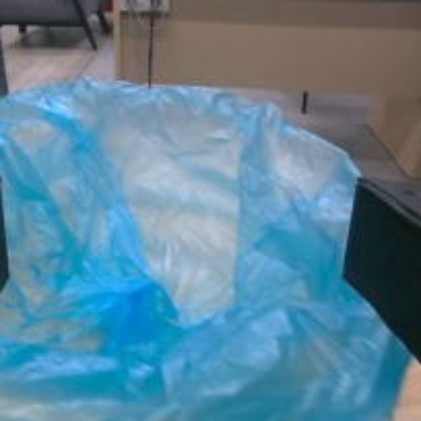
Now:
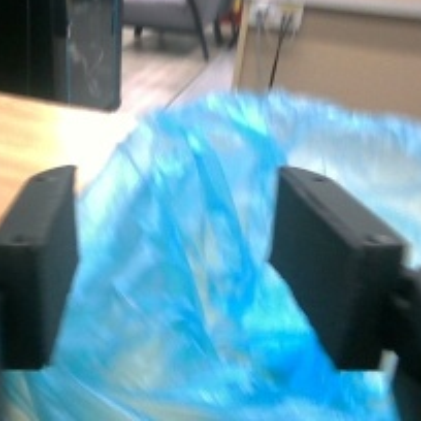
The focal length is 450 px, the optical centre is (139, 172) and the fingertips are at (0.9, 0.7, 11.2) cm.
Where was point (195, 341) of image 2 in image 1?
[26, 319]
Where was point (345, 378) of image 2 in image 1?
[157, 319]
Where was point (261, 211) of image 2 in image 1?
[78, 188]
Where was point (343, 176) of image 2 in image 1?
[154, 142]
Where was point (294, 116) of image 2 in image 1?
[95, 96]
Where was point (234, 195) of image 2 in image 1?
[46, 177]
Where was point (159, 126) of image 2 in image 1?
out of view
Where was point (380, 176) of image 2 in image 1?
[182, 137]
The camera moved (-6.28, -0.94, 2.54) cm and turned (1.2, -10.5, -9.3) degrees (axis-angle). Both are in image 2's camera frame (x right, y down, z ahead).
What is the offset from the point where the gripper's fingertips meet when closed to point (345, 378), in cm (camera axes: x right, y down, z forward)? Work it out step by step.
Same point in image 1: (157, 319)
Lens distortion: small
Without the rotation = (157, 319) rotated by (-1.2, 10.5, 9.3) degrees = (215, 340)
Parallax in x = 215 − 345 = -130 px
Pixels from centre = 215 − 139 = 76 px
Depth = (focal length × move right − pixels from centre × move ahead) ÷ parallax = (450 × (-6.28) − 76 × 2.54) ÷ (-130) = (-2826 − 193.04) ÷ (-130) = -3019.04 ÷ (-130) = 23.2 cm
Right of the camera = (x − centre x) × depth ÷ focal length = (345 − 139) × 23.2 ÷ 450 = 10.6 cm
Down from the camera = (y − centre y) × depth ÷ focal length = (378 − 172) × 23.2 ÷ 450 = 10.6 cm
Offset = (right, down, depth) − fingertips = (10.6, 10.6, 23.2) − (0.9, 0.7, 11.2) = (9.7, 9.9, 12.0) cm
Between the fingers? no
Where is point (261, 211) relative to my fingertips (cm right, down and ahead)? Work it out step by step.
Same point in image 1: (78, 188)
Lens distortion: small
Without the rotation = (78, 188) rotated by (-1.2, 10.5, 9.3) degrees = (158, 194)
Parallax in x = 158 − 261 = -103 px
Pixels from centre = 158 − 139 = 19 px
Depth = (focal length × move right − pixels from centre × move ahead) ÷ parallax = (450 × (-6.28) − 19 × 2.54) ÷ (-103) = (-2826 − 48.26) ÷ (-103) = -2874.26 ÷ (-103) = 27.9 cm
Right of the camera = (x − centre x) × depth ÷ focal length = (261 − 139) × 27.9 ÷ 450 = 7.6 cm
Down from the camera = (y − centre y) × depth ÷ focal length = (211 − 172) × 27.9 ÷ 450 = 2.4 cm
Offset = (right, down, depth) − fingertips = (7.6, 2.4, 27.9) − (0.9, 0.7, 11.2) = (6.7, 1.7, 16.7) cm
Between the fingers? no
